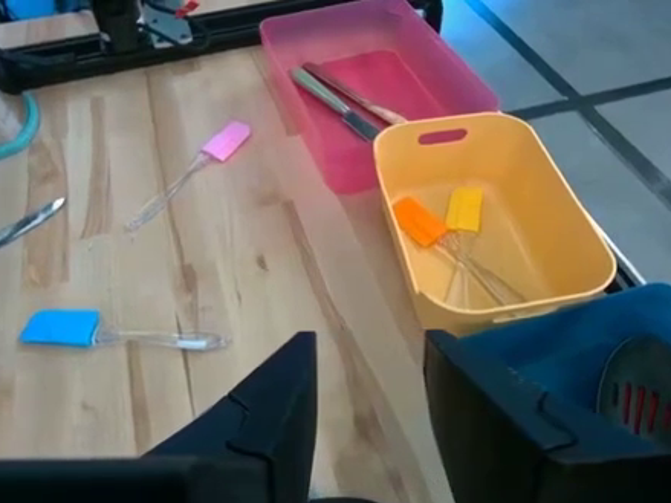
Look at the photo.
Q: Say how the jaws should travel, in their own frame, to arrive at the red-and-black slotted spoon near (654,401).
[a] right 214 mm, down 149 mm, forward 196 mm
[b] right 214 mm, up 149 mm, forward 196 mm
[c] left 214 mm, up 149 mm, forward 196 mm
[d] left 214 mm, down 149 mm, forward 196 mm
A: a
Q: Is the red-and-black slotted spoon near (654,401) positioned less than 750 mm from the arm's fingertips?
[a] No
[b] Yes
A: b
